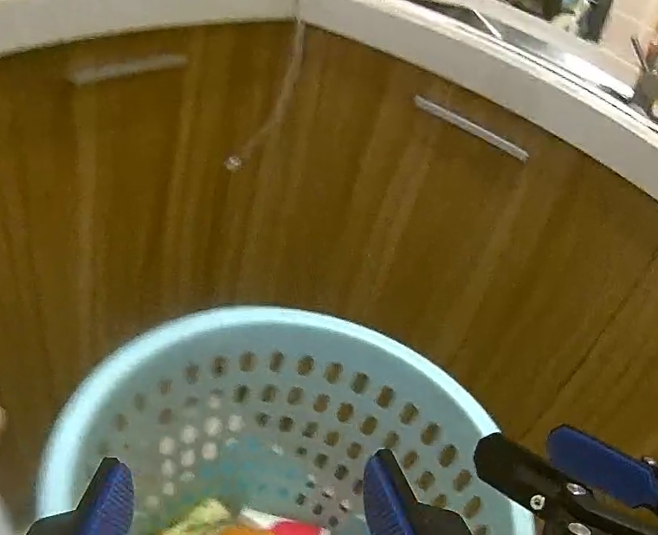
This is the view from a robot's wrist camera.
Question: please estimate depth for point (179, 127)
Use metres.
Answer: 0.596 m

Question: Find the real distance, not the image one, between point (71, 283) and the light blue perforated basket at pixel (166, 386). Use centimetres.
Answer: 32.0 cm

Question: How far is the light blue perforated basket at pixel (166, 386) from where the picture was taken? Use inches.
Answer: 12.7 in

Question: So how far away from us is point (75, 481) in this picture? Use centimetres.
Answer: 22.5 cm

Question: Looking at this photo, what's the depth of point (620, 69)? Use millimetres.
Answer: 902 mm

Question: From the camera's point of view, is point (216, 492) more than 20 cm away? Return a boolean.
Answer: True

